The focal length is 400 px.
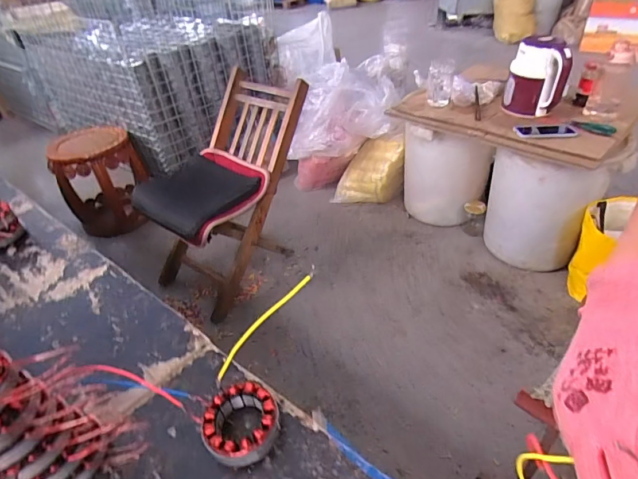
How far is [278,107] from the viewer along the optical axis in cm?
131.6

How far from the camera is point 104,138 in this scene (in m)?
1.760

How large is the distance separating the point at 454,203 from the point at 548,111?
0.447 metres

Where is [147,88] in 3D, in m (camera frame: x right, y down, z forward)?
(-0.656, -0.579, 1.572)

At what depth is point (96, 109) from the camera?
1.858 metres

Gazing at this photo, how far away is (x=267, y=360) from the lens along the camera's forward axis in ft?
4.044

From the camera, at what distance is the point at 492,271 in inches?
56.00

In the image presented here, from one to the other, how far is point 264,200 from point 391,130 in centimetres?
63.0

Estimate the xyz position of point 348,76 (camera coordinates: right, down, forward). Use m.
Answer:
(0.135, -0.726, 1.802)

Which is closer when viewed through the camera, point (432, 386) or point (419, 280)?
point (432, 386)

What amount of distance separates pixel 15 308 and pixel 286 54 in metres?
1.727

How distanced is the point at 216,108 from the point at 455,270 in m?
1.224

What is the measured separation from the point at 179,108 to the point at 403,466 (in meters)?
1.535

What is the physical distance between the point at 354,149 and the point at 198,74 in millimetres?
727

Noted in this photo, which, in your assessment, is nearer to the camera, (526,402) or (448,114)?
(526,402)

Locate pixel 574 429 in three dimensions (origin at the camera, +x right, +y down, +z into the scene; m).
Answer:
(0.151, 0.112, 0.234)

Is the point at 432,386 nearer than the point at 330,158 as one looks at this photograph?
Yes

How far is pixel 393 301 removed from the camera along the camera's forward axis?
4.487 feet

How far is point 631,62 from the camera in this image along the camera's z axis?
1.132 meters

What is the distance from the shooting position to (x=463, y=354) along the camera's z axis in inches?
46.65

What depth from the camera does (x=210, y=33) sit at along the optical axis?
176.9 centimetres

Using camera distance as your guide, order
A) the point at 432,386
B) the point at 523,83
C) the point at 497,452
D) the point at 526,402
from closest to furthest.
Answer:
the point at 526,402, the point at 497,452, the point at 432,386, the point at 523,83

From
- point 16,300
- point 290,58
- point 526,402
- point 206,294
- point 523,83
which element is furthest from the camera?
point 290,58
